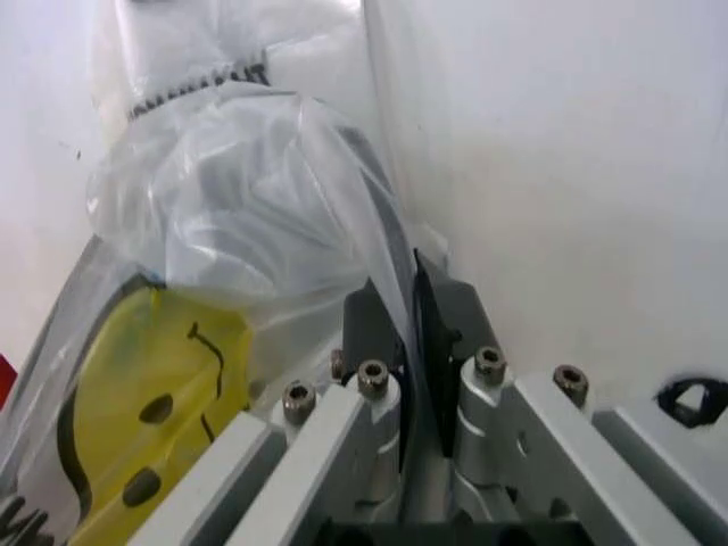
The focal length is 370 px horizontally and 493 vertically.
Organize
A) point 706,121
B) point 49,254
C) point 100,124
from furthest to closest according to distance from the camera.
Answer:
point 49,254, point 100,124, point 706,121

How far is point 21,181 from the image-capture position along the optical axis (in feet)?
1.631

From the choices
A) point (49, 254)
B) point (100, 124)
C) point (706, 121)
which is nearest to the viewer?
point (706, 121)

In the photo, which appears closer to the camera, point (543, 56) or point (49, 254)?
point (543, 56)

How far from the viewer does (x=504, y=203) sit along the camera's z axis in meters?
0.318

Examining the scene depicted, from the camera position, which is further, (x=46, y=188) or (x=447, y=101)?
(x=46, y=188)

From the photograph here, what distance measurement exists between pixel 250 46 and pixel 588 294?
13.22 inches

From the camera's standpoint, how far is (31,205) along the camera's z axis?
1.689 feet

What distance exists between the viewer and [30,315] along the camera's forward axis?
0.657m

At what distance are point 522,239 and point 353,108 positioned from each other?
172 mm

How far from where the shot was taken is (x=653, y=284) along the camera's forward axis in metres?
0.312

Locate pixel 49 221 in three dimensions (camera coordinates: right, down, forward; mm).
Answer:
(-444, -57, 518)

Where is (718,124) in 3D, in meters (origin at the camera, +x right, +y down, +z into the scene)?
(0.250, -0.078, 0.253)

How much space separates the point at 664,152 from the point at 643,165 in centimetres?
1.4

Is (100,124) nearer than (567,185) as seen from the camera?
No

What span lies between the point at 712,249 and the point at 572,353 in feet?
0.413

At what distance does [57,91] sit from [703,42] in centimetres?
59.2

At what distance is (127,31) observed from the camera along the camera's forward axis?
0.304m

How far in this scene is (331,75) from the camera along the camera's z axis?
287mm

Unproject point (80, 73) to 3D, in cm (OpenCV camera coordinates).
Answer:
(-29.9, -16.1, 38.7)

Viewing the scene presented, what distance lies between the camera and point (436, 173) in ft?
1.063

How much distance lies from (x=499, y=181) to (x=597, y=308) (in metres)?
0.133

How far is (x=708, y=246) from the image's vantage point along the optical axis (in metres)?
0.288
